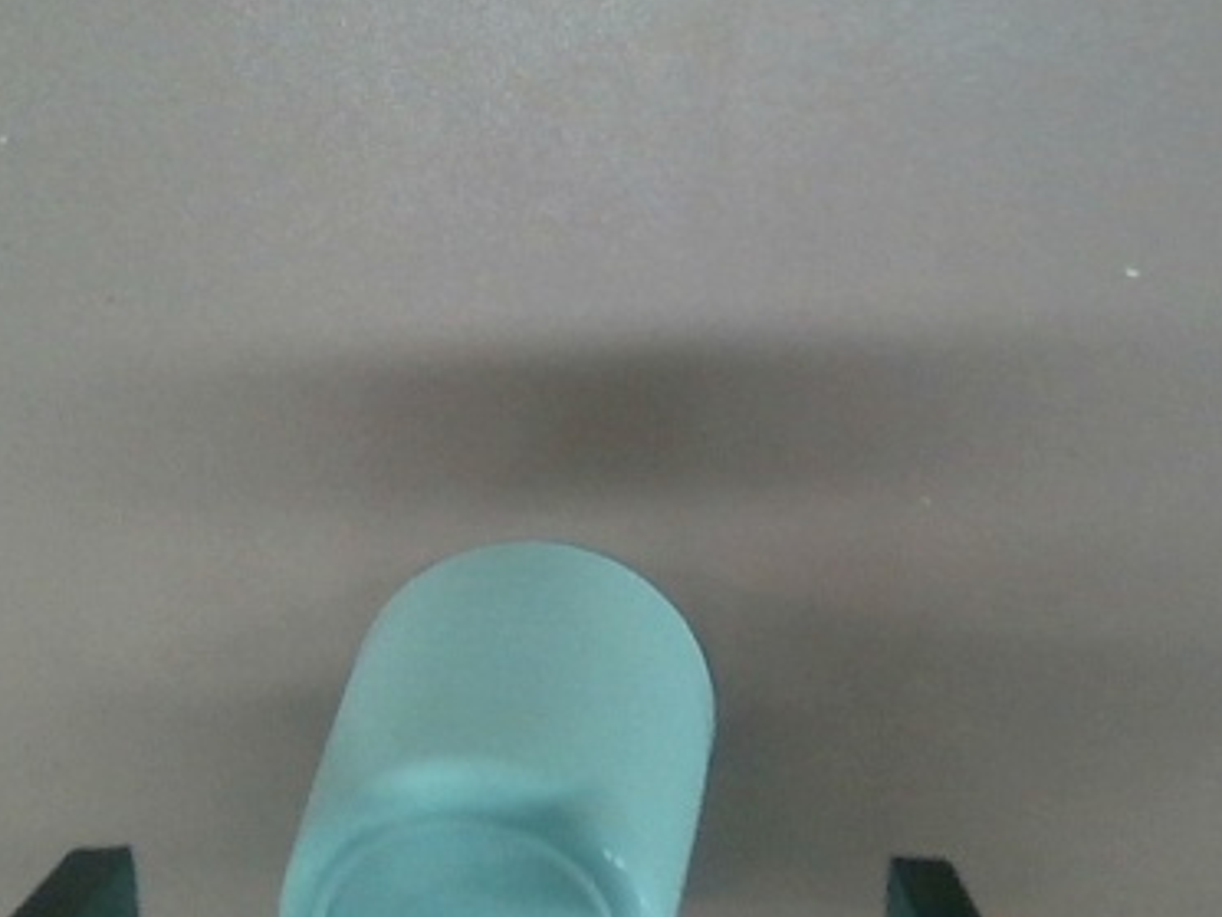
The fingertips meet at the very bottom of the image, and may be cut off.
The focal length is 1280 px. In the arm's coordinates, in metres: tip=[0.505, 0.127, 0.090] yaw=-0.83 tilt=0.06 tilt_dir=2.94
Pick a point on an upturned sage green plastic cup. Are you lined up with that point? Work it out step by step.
Upturned sage green plastic cup: pixel (500, 866)
Spot straight below the gripper: (534, 845)
Error right in the image ≈ -0.006 m
Error up in the image ≈ -0.003 m
Image right, in the arm's axes = (cos(yaw), sin(yaw)) = (cos(-0.83), sin(-0.83)) = (0.675, -0.738)
Image up, in the arm's axes = (-sin(yaw), cos(yaw)) = (0.738, 0.675)
Move = error right × image right + error up × image up = -0.006 × (0.675, -0.738) + (-0.003) × (0.738, 0.675) = (-0.006, 0.002) m
New position = tip + move = (0.505, 0.127) + (-0.006, 0.002) = (0.499, 0.129) m
Length of the move = √((-0.006)² + 0.002²) = 0.006 m
Lined up (within 0.02 m)? 0.006 < 0.02, so yes
